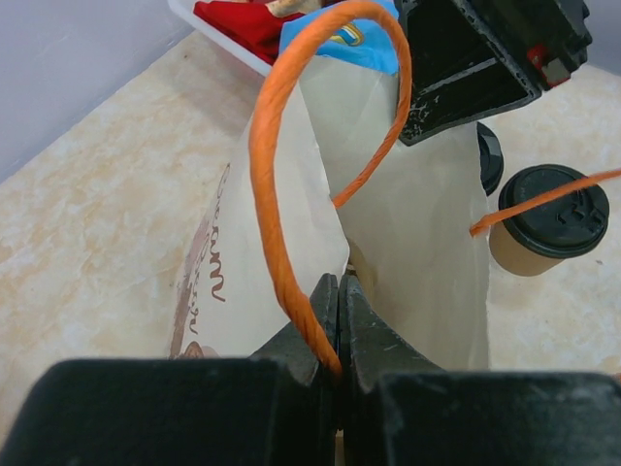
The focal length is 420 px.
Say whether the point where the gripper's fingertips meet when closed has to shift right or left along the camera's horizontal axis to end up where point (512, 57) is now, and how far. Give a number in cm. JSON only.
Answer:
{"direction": "right", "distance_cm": 6.6}

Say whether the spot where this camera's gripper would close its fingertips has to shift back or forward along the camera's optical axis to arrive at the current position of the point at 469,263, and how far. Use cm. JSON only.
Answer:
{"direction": "forward", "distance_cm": 6.4}

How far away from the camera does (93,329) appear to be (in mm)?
427

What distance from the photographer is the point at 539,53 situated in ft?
0.48

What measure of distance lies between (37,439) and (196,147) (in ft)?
1.72

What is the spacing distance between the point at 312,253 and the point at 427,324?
8.8cm

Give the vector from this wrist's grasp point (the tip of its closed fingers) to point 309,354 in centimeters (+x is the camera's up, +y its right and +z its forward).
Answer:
(-0.4, -1.1, -6.7)

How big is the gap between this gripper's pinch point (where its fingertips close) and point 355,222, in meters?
0.09

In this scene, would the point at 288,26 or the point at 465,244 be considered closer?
the point at 465,244

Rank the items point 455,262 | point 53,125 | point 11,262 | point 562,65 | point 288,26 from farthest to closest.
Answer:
1. point 53,125
2. point 11,262
3. point 288,26
4. point 455,262
5. point 562,65

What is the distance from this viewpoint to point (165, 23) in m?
0.60

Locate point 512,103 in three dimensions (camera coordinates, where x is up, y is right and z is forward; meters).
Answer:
(0.055, 0.086, 0.172)

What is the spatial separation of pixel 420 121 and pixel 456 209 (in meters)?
0.05

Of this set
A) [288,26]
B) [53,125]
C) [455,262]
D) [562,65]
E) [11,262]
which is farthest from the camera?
[53,125]

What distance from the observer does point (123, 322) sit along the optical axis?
0.43 metres

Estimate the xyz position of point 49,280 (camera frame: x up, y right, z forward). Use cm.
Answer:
(-5.0, -27.4, 45.7)

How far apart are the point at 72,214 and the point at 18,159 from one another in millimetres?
116

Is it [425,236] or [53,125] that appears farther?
[53,125]

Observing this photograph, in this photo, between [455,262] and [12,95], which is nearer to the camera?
[455,262]

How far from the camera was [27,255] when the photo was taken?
1.553 feet

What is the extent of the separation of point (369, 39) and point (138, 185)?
0.31 metres

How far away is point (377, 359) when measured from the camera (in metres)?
0.08

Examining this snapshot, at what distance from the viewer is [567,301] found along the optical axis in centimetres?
39.9

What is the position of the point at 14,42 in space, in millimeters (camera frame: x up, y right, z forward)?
(204, -317, 468)

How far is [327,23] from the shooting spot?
0.270ft

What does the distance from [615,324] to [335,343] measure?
41.6 cm

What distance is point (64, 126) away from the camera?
559 mm
